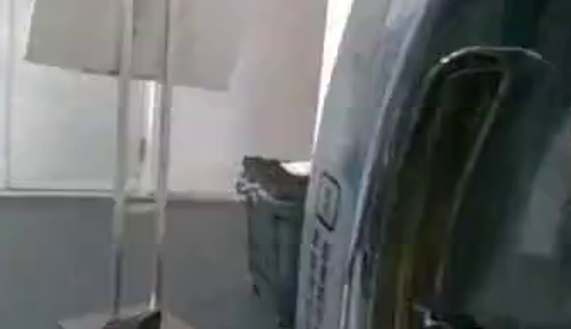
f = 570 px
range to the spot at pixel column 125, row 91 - 1.3 meters
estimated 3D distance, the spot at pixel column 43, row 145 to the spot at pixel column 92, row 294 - 1.6 meters
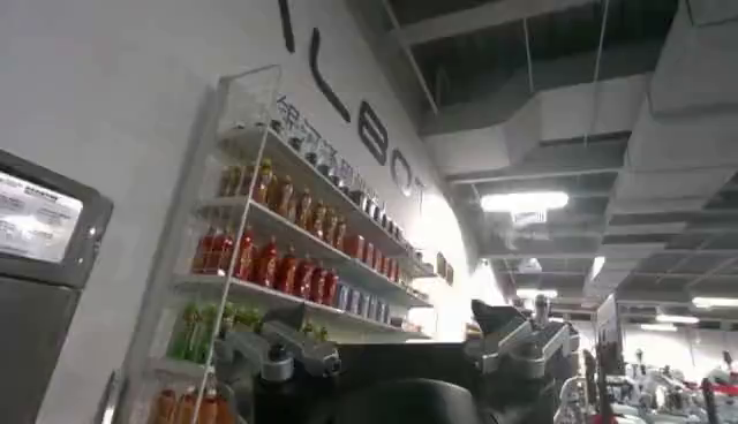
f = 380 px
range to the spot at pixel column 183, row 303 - 1.5 meters
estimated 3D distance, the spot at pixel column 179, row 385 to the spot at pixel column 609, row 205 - 6.2 meters
